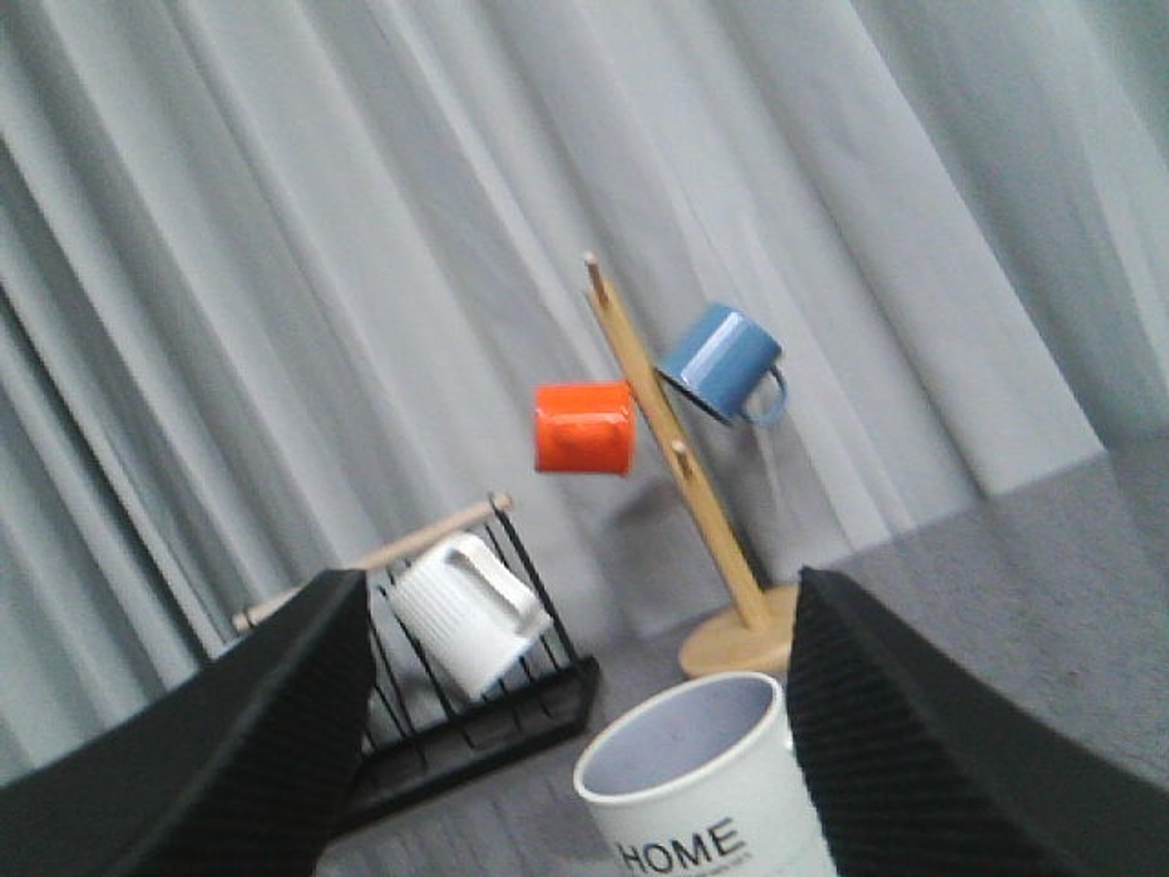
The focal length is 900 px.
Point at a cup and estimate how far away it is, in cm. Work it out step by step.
Position in the image: (724, 355)
Edges: (703, 408), (766, 332)
Size in pixels = sqrt((766 - 703)^2 + (408 - 332)^2) = 99 px
Physical size ≈ 7.3 cm
Depth = focal length * physical size / size in pixels = 900 * 7.3 / 99 = 66.4 cm
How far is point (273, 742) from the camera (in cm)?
8.2
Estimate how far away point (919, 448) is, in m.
0.77
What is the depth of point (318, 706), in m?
0.09
